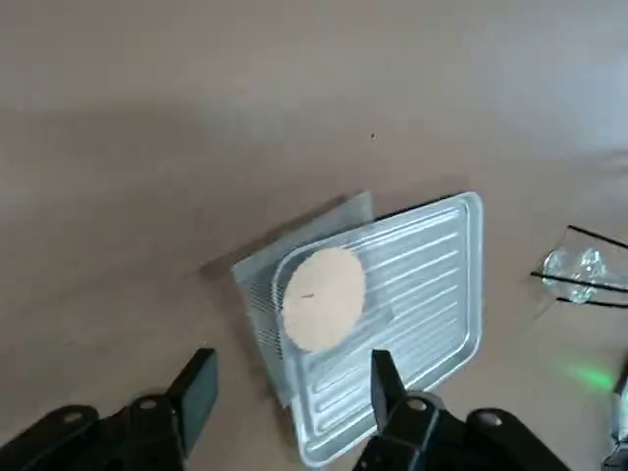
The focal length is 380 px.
Query: How big is the sideways gap from the hand to the ribbed silver tray at column 419, row 255, and which way? Reply in plain English.
Result: Something like 10.6 centimetres right.
Query: What distance along the pointing axis separates the jaws from the ribbed silver tray at column 419, row 255? Reply in plain English.
Result: 22.1 centimetres in the pointing direction.
Query: Where does the ribbed silver tray at column 419, row 255 lie vertically with respect to the gripper's line of approach, according to the wrist camera? Reply in plain English.
Result: Should be 0.9 centimetres up.
